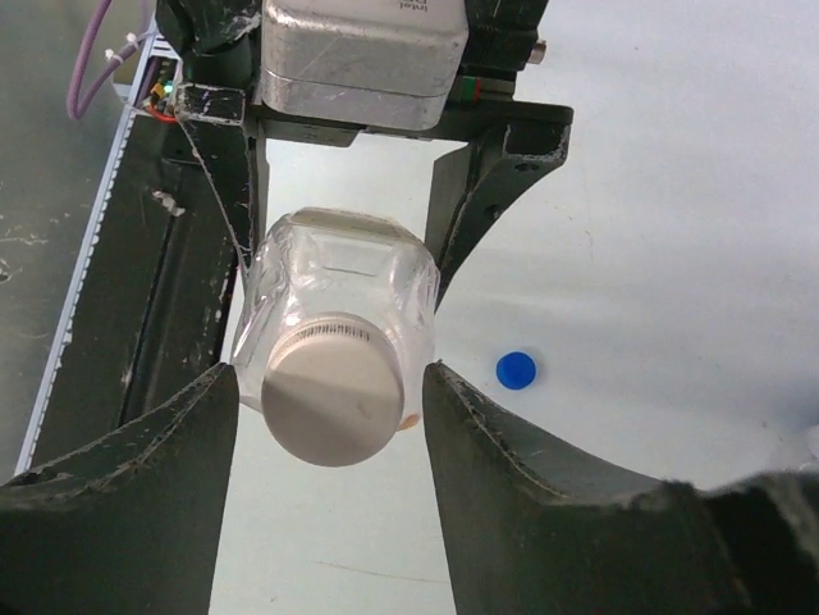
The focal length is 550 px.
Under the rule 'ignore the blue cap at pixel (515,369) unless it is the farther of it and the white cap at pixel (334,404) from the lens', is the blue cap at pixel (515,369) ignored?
No

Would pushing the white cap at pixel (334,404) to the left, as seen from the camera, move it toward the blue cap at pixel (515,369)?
No

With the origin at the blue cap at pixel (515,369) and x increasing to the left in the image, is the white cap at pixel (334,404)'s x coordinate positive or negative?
Positive

